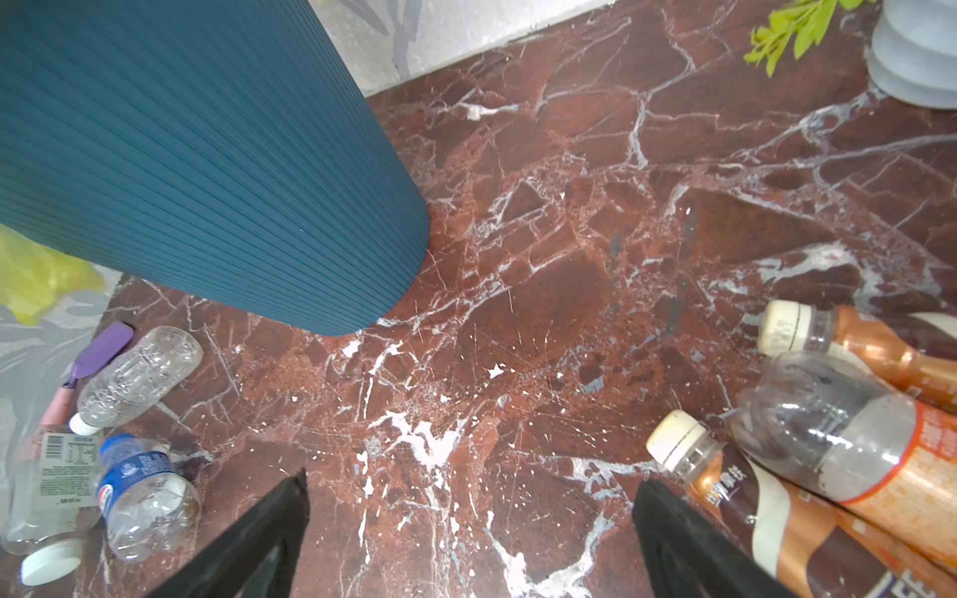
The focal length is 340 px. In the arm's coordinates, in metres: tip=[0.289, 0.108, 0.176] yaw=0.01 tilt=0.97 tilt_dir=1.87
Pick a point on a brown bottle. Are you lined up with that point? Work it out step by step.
Brown bottle: at (829, 555)
Spot straight below the gripper: (559, 482)
Gap right in the picture ≈ 0.119 m
Gap up in the picture ≈ -0.023 m
Picture right, in the arm's axes = (cos(yaw), sin(yaw)) = (cos(0.01), sin(0.01)) = (1.000, 0.010)
Picture up, in the arm's axes = (-sin(yaw), cos(yaw)) = (-0.010, 1.000)
Move = gap right × picture right + gap up × picture up = 0.119 × (1.000, 0.010) + (-0.023) × (-0.010, 1.000) = (0.119, -0.022) m
Target = tip + move = (0.289, 0.108) + (0.119, -0.022) = (0.408, 0.086) m
Distance to move = √(0.119² + (-0.022)²) = 0.121 m
Lined up (within 0.02 m)? 0.121 ≥ 0.02, so no
